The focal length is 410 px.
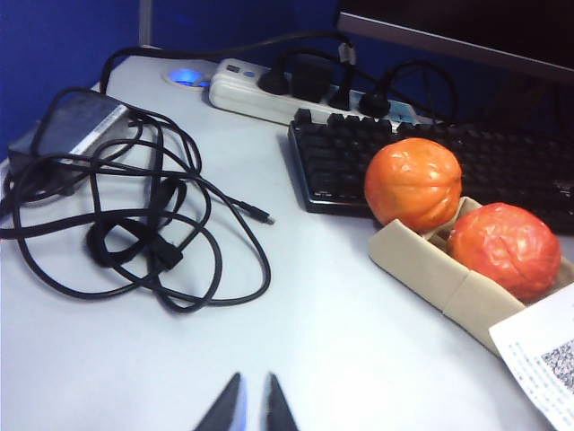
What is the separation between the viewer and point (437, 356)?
27.5 cm

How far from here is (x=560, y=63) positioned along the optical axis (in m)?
0.44

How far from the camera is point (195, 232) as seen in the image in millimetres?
300

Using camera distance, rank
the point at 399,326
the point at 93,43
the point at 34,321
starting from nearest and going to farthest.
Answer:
the point at 34,321, the point at 399,326, the point at 93,43

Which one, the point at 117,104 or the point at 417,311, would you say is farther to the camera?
the point at 117,104

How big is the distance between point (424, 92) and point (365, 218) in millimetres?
339

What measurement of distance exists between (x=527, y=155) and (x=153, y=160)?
1.389ft

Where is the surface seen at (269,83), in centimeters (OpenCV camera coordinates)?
(-3.0, -15.8, 48.4)

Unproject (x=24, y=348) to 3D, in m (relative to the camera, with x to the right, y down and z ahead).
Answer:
(-0.141, 0.069, 0.214)

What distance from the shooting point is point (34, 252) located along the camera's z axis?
26.2cm

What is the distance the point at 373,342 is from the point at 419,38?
0.30m

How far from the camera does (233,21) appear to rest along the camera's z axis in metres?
0.58

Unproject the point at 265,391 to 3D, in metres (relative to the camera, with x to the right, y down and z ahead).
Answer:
(-0.016, 0.097, 0.227)

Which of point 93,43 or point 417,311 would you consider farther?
point 93,43

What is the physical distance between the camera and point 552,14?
0.40m

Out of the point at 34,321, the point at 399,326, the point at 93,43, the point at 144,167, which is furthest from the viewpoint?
the point at 93,43

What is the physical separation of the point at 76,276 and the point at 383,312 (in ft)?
0.68

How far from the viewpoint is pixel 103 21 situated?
459 mm

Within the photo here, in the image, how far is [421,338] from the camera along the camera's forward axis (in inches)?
11.20

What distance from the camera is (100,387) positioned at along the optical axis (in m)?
0.21

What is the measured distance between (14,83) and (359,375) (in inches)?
13.33

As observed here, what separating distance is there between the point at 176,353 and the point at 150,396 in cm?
2.7

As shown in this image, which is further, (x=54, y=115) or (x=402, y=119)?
(x=402, y=119)
